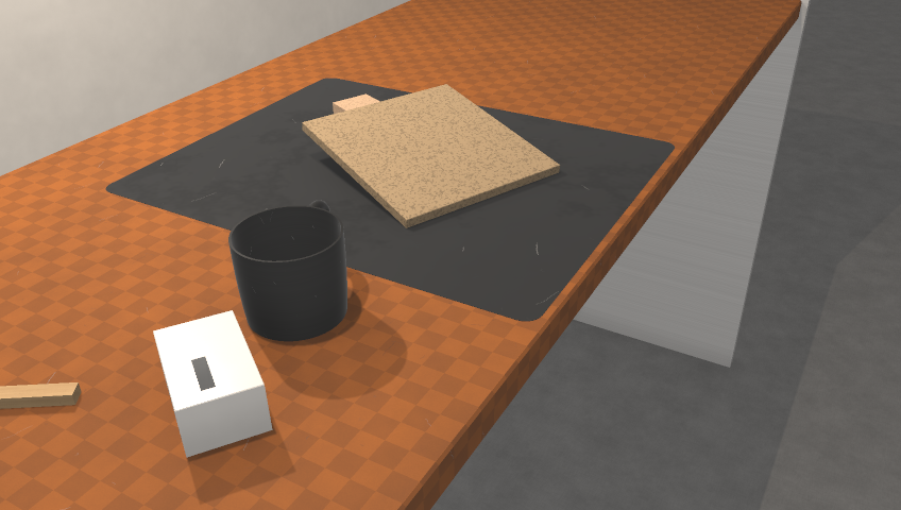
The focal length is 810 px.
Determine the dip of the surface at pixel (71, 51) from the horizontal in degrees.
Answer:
90
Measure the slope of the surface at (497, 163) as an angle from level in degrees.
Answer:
9
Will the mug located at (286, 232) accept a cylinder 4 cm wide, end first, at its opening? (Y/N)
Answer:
Y.
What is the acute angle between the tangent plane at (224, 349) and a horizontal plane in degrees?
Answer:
0
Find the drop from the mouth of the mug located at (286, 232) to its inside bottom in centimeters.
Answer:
6
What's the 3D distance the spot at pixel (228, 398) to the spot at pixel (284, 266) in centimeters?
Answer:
10
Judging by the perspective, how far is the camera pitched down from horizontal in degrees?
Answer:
32
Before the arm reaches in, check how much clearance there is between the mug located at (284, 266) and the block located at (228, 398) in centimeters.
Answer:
2
